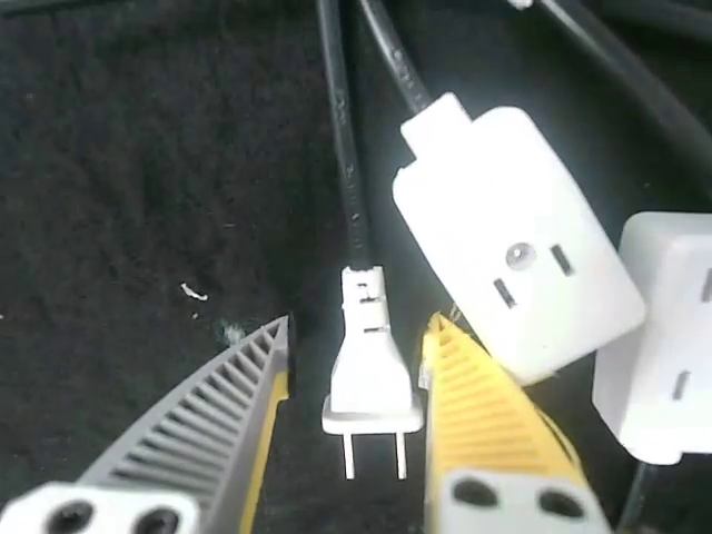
What is the distance between the camera and the small white two-prong plug @ (367, 384)? Use a full sentence.

The small white two-prong plug @ (367, 384) sits 11.4 centimeters from the camera.

Could you tell me how far apart the white outlet socket @ (517, 284) and the small white two-prong plug @ (367, 384) really are? Use a full sentence.

distance from the white outlet socket @ (517, 284) to the small white two-prong plug @ (367, 384) is roughly 4.1 centimeters

How much farther from the camera is the point at (363, 453) than the white outlet socket @ (517, 284)? Use a full sentence.

In this image, the point at (363, 453) is behind the white outlet socket @ (517, 284) by roughly 5.0 centimeters.

depth of the point at (207, 511)
Use a full sentence.

The point at (207, 511) sits 7.3 centimeters from the camera.

How far off is the point at (363, 453) from the point at (198, 264)? Use a full sentence.

The Euclidean distance from the point at (198, 264) to the point at (363, 453) measures 7.0 centimeters.

